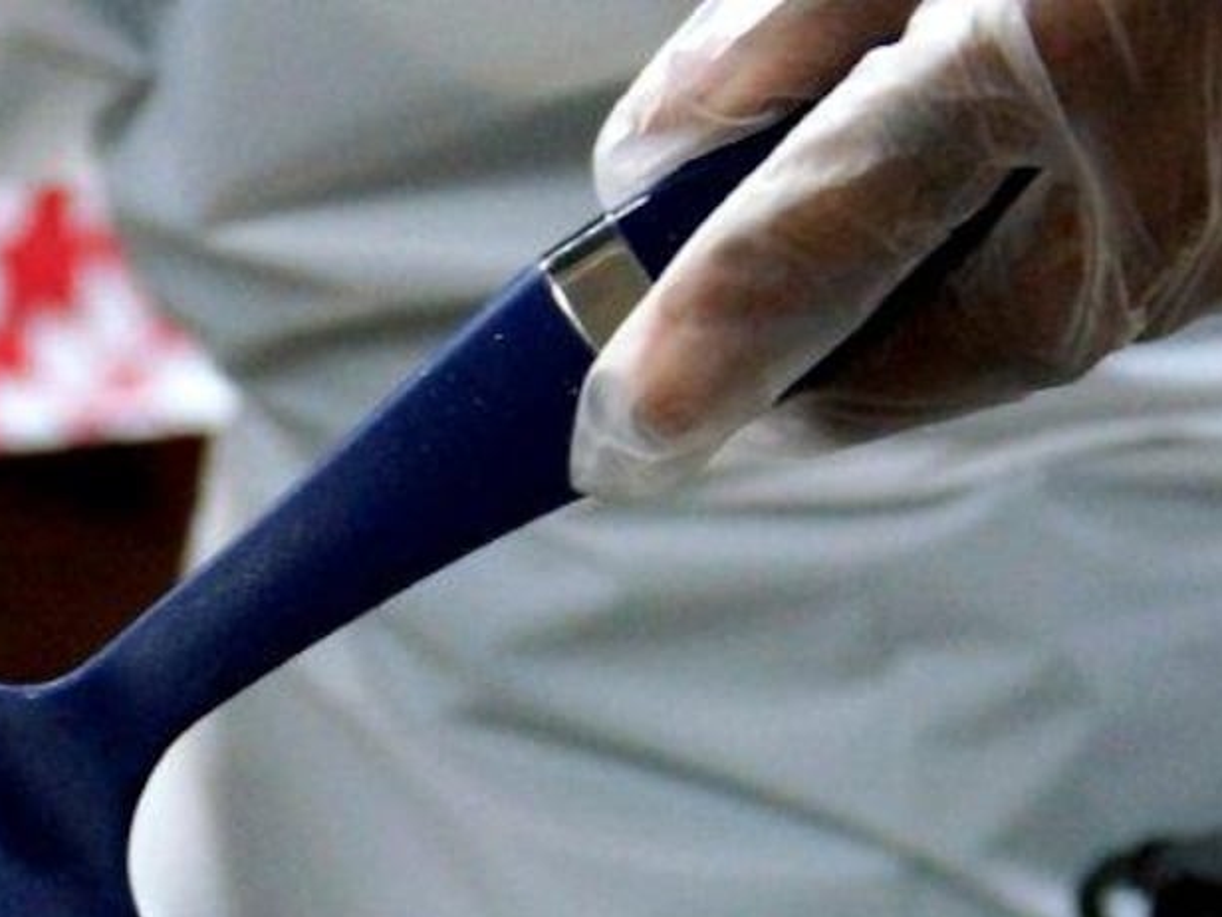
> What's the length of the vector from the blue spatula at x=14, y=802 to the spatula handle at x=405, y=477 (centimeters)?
Estimated: 7.6 centimetres.
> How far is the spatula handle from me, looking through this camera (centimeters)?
The depth is 84.1 centimetres.
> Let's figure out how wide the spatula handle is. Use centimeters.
I'd put it at 2.2 centimetres.
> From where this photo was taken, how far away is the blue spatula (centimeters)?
It's 87.5 centimetres away.
